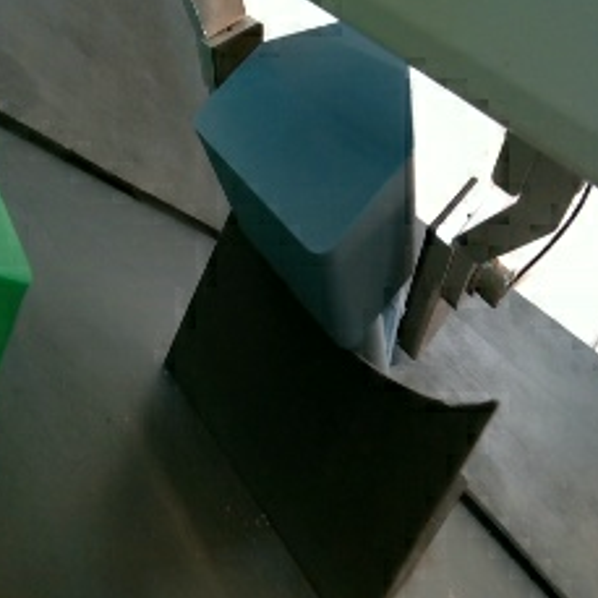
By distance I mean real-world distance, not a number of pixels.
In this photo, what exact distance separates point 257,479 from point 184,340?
2.39 inches

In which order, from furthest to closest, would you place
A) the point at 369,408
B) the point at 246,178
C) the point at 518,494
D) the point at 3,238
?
the point at 518,494
the point at 246,178
the point at 369,408
the point at 3,238

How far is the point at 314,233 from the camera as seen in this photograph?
0.147m

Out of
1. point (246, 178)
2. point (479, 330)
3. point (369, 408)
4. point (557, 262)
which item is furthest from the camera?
point (557, 262)

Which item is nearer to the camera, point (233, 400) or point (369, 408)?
point (369, 408)

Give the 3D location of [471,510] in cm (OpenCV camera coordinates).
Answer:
(13.7, 12.6, 32.2)

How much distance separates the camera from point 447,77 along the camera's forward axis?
0.093 m

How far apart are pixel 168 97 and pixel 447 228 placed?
1.183ft

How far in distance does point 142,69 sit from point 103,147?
8.5cm

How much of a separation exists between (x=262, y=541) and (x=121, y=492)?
1.99 inches

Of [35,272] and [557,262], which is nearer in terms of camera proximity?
[35,272]

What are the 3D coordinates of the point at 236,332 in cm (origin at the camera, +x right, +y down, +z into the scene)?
(-2.6, 1.1, 17.2)

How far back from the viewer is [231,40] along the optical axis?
7.20 inches

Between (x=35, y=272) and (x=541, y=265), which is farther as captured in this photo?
(x=541, y=265)

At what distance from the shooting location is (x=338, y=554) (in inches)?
5.40

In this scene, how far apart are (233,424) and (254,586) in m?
0.053

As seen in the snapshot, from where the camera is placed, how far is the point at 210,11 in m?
0.178

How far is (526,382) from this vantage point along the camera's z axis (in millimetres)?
381

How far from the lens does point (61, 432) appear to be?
120 mm

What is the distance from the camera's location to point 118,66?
0.373 meters

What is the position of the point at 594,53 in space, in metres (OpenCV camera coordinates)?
(0.054, -0.034, 0.076)

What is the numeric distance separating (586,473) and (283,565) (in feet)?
1.022

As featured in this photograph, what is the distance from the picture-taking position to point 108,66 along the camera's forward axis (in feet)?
1.190
